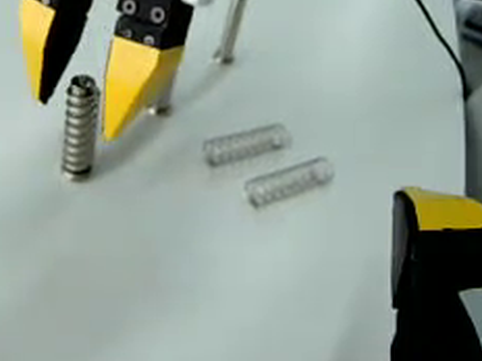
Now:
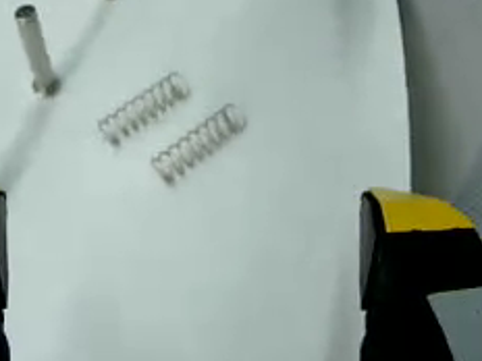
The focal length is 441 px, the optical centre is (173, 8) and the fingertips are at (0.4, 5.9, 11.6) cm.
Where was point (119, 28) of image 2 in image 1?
[231, 86]
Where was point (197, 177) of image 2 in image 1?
[281, 212]
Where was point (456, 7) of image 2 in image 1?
out of view
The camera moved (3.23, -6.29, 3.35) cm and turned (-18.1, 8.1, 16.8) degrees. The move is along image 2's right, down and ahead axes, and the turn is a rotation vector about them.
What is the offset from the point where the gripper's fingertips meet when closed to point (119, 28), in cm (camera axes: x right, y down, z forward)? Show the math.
Same point in image 1: (231, 86)
Lens distortion: small
Without the rotation = (231, 86) rotated by (18.1, -8.1, -16.8) degrees = (168, -64)
Disparity in y = -64 − 28 = -92 px
Pixels from centre = -64 − 8 = -72 px
Depth = (focal length × move down − pixels from centre × move ahead) / disparity = (441 × (-6.29) − (-72) × 3.35) / (-92) = (-2773.89 − (-241.2)) / (-92) = -2532.69 / (-92) = 27.5 cm
Right of the camera = (x − centre x) × depth / focal length = (119 − 173) × 27.5 / 441 = -3.4 cm
Down from the camera = (y − centre y) × depth / focal length = (28 − 8) × 27.5 / 441 = 1.2 cm
From the fingertips = (right, down, depth) − fingertips = (-3.4, 1.2, 27.5) − (0.4, 5.9, 11.6) = (-3.8, -4.7, 15.9) cm
Would closing now pinch that exact spot? no
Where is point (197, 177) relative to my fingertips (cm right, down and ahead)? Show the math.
Same point in image 1: (281, 212)
Lens distortion: noticeable, but triangulation still works here
Without the rotation = (281, 212) rotated by (18.1, -8.1, -16.8) degrees = (241, 32)
Disparity in y = 32 − 177 = -145 px
Pixels from centre = 32 − 8 = 24 px
Depth = (focal length × move down − pixels from centre × move ahead) / disparity = (441 × (-6.29) − 24 × 3.35) / (-145) = (-2773.89 − 80.4) / (-145) = -2854.29 / (-145) = 19.7 cm
Right of the camera ≈ 1.1 cm
Down from the camera ≈ 8.0 cm
From the fingertips = (right, down, depth) − fingertips = (1.1, 8.0, 19.7) − (0.4, 5.9, 11.6) = (0.7, 2.1, 8.1) cm
Would closing now pinch that exact spot? no
